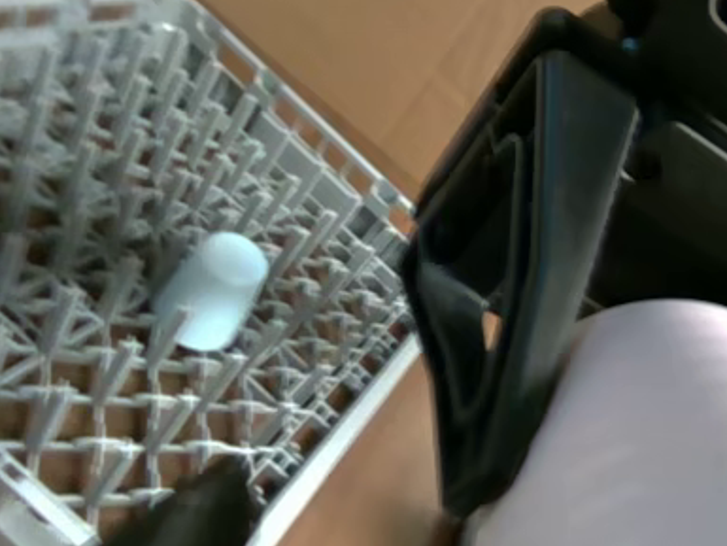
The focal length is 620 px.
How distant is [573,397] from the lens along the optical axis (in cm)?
8.1

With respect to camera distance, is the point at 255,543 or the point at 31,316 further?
the point at 31,316

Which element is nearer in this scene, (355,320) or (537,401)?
(537,401)

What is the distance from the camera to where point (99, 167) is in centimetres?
62.6

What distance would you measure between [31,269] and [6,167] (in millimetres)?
112

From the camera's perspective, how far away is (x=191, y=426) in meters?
0.521

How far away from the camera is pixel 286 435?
1.792 feet

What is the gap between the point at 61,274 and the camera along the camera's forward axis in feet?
1.760

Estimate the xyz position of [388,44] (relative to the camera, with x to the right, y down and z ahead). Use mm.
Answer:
(38, -328, 881)

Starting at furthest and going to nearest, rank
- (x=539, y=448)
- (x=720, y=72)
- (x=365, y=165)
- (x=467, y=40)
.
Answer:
(x=467, y=40) > (x=365, y=165) > (x=720, y=72) > (x=539, y=448)

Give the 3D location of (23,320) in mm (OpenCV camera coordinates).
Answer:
(-251, 35, 499)

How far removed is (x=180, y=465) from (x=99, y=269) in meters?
0.187

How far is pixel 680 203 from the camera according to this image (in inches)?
4.95

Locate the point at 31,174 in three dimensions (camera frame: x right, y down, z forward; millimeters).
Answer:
(-285, -86, 578)

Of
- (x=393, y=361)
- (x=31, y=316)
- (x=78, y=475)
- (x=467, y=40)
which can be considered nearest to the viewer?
(x=78, y=475)

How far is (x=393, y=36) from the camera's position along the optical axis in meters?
0.871

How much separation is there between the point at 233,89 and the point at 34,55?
0.205 metres

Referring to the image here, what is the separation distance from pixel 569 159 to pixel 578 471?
0.052 meters

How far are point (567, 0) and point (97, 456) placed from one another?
0.712 m

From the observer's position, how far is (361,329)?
0.671 meters

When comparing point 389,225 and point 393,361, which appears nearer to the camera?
point 393,361

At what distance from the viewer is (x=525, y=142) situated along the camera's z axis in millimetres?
106
